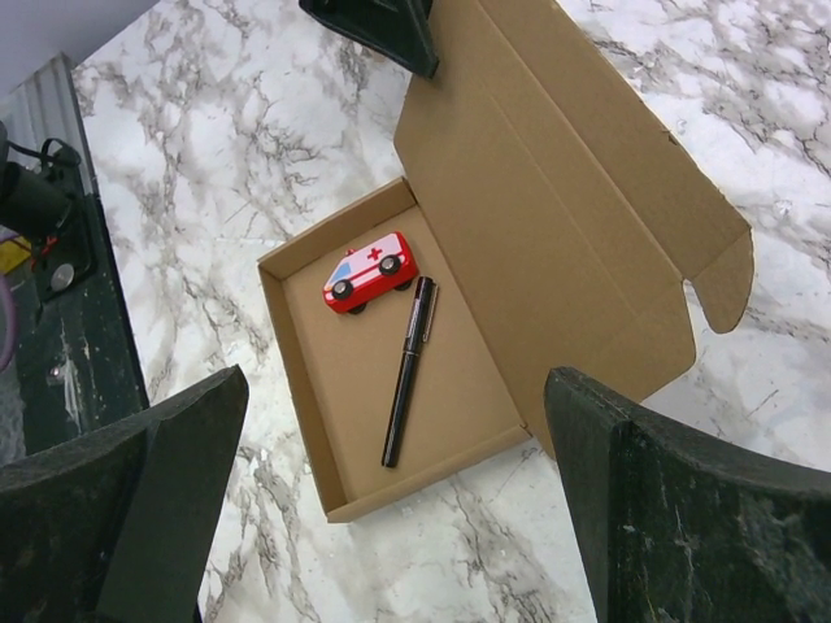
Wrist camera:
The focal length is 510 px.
1. Which side edge, left or right, would the lid leave the frame through if it took the longest horizontal path out?
[a] right
[b] left
b
2. Would shoving the lid rightward bring it closer to the middle of the picture?
[a] no
[b] yes
a
